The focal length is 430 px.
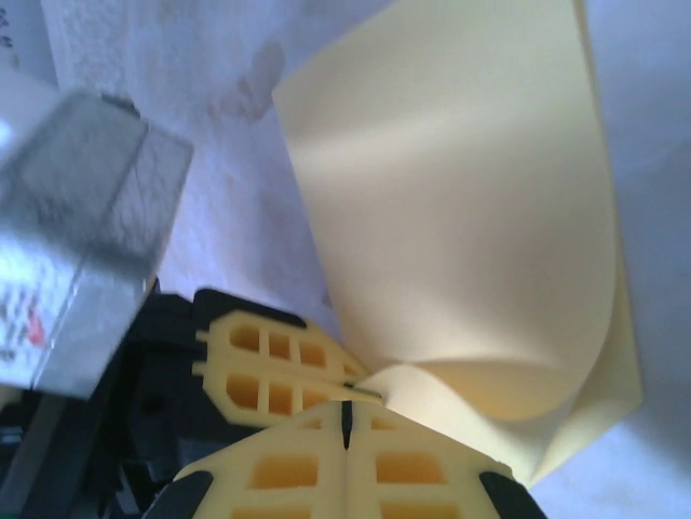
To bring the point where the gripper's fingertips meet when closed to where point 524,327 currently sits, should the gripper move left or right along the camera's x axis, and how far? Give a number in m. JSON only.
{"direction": "right", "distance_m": 0.043}

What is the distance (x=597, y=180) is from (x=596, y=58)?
2.3 cm

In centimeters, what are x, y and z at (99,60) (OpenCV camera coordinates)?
(-21.1, -17.5, 36.1)

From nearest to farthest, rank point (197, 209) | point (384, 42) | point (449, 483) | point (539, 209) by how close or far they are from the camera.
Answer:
point (449, 483)
point (539, 209)
point (384, 42)
point (197, 209)

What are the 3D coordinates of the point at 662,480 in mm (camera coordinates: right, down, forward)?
(64, 44, 86)

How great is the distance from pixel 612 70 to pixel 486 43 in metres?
0.03

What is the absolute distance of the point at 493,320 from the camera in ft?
0.36

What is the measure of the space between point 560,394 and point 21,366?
0.375ft

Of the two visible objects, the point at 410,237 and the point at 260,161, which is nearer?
the point at 410,237

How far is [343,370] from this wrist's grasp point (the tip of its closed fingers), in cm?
5.3

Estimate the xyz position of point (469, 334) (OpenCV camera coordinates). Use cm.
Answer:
(3.4, 1.9, 11.6)

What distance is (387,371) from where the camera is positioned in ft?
0.47

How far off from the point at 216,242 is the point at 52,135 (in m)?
0.18

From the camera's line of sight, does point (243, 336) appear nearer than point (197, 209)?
Yes

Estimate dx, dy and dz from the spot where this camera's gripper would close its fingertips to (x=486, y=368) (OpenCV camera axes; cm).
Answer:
(3.7, -0.8, 1.9)

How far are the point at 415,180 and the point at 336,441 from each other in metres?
0.07

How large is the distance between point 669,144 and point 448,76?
2.01 inches

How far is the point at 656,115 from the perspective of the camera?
2.94 inches

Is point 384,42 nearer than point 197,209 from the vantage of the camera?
Yes

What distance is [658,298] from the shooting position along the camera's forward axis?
80mm

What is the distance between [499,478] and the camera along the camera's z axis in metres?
0.06

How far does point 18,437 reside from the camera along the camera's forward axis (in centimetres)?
9.7

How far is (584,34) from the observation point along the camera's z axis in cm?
8.1

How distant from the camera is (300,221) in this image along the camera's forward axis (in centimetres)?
16.8

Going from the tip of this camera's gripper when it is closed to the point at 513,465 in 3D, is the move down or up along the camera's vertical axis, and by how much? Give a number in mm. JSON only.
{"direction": "down", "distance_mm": 18}

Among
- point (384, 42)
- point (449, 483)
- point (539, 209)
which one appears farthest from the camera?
point (384, 42)

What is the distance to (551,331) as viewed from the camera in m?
0.10
